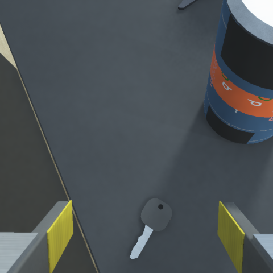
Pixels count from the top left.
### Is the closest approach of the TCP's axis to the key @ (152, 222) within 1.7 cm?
nope

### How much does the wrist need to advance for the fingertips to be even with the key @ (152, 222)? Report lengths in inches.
It's 2.7 in.

